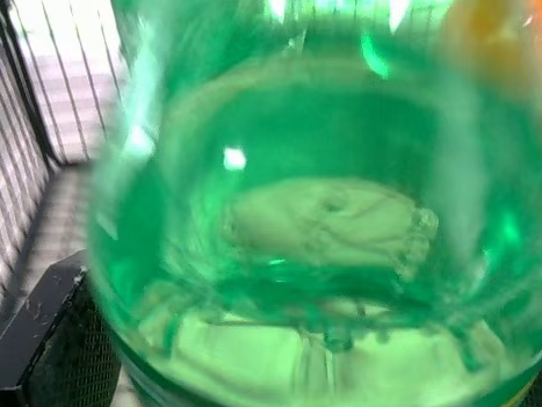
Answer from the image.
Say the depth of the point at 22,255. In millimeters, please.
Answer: 219 mm.
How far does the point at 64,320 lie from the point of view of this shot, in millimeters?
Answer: 64 mm.
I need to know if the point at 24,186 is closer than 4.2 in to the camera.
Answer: Nope.
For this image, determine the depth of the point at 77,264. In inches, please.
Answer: 2.9 in.
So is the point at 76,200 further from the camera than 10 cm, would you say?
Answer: Yep.
